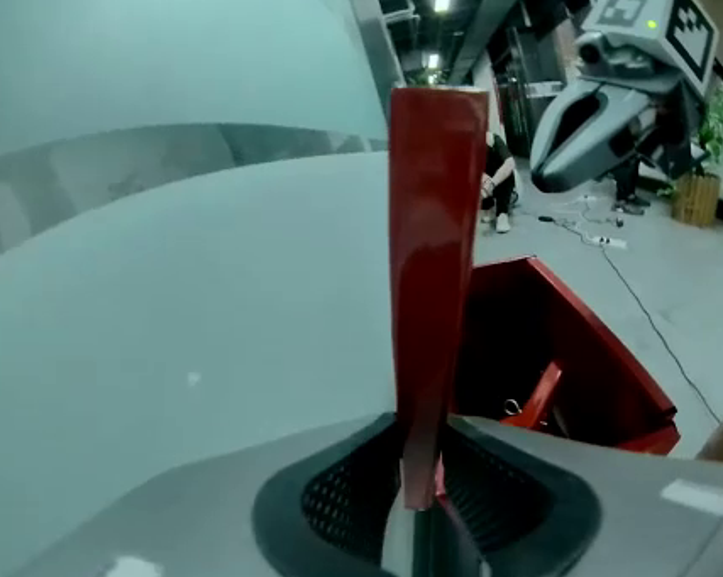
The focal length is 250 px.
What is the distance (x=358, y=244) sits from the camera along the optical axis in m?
0.46

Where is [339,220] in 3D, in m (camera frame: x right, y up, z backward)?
(-0.037, 0.108, -0.406)

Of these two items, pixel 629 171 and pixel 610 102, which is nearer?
pixel 610 102

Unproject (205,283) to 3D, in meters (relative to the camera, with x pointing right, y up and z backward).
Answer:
(-0.105, 0.003, -0.165)

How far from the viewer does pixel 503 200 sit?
69.38 inches

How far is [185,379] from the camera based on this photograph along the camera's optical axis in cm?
13.2

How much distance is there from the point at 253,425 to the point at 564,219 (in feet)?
7.62

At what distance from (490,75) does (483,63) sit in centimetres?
33.8

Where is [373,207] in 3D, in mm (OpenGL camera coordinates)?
(25, 200, -613)

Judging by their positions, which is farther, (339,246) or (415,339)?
(339,246)

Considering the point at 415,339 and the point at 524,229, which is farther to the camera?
the point at 524,229

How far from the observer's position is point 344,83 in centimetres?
57.5

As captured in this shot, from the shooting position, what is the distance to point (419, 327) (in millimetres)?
75

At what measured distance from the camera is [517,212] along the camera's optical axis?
207.7cm

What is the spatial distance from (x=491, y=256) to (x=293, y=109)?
156.2cm

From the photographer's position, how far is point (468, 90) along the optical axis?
0.150 ft

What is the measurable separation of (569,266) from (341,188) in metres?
1.35

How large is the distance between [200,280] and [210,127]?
129mm

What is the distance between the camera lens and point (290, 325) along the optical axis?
0.767 ft

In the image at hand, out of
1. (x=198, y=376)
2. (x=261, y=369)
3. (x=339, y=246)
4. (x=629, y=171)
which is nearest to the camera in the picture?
(x=198, y=376)

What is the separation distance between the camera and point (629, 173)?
1.24m

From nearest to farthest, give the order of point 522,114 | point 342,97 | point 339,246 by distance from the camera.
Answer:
point 339,246 → point 342,97 → point 522,114

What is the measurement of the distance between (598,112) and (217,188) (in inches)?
11.20
